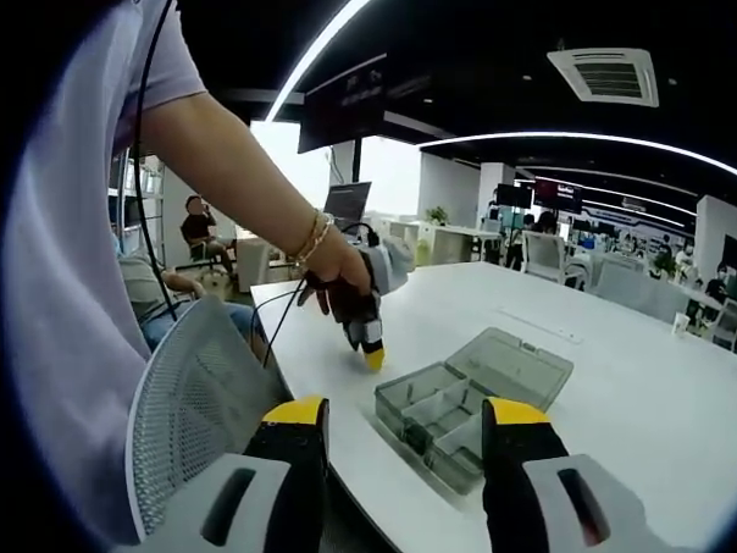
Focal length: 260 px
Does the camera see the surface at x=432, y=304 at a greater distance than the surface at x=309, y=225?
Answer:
yes
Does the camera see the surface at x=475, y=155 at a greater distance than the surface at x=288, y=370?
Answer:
yes
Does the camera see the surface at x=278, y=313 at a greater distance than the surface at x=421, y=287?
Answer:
no
